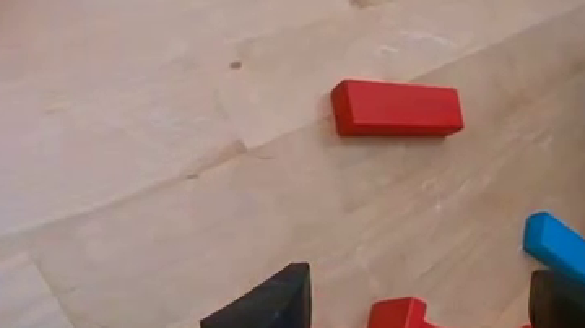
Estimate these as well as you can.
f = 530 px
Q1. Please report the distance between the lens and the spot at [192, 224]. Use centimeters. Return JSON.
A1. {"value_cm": 22.2}

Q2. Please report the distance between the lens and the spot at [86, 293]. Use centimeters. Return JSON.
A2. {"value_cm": 19.8}

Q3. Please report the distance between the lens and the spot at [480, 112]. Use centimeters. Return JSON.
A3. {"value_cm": 32.1}

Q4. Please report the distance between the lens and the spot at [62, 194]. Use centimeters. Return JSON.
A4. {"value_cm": 20.5}

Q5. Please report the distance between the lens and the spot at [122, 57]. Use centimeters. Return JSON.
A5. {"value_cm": 23.2}

